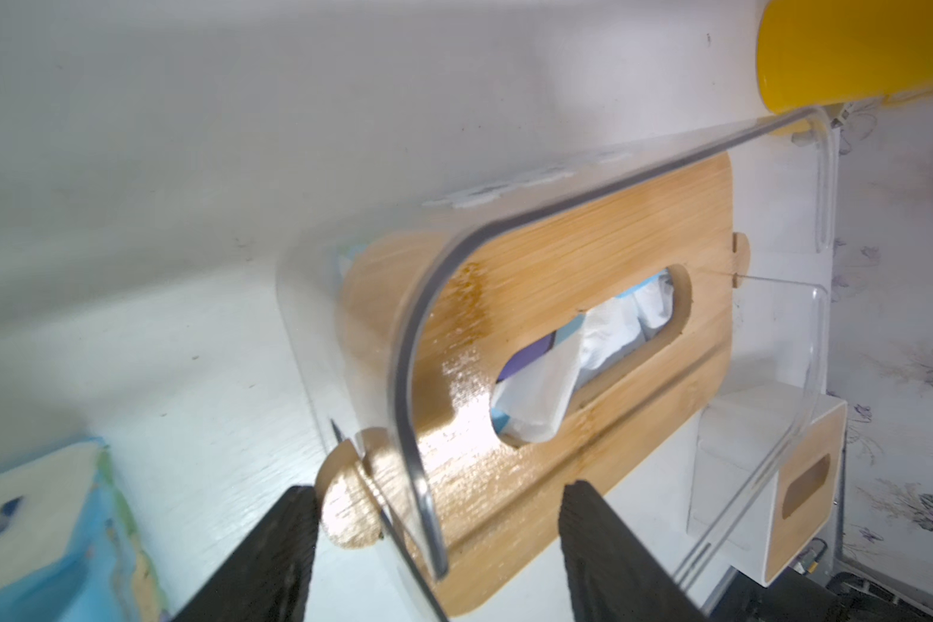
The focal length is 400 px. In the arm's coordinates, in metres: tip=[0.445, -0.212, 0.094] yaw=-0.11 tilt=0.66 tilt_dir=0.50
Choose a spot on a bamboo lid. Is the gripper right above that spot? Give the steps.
Bamboo lid: at (558, 268)
Spot straight below the gripper: (421, 477)
Gap right in the picture ≈ 0.045 m
Gap up in the picture ≈ 0.049 m
Picture right, in the arm's axes = (cos(yaw), sin(yaw)) = (cos(-0.11), sin(-0.11)) = (0.994, -0.110)
Picture up, in the arm's axes = (-sin(yaw), cos(yaw)) = (0.110, 0.994)
Move = gap right × picture right + gap up × picture up = 0.045 × (0.994, -0.110) + 0.049 × (0.110, 0.994) = (0.050, 0.044) m
Target = tip + move = (0.445, -0.212) + (0.050, 0.044) = (0.495, -0.168) m
Distance to move = √(0.050² + 0.044²) = 0.067 m
Lined up (within 0.02 m)? 0.067 ≥ 0.02, so no
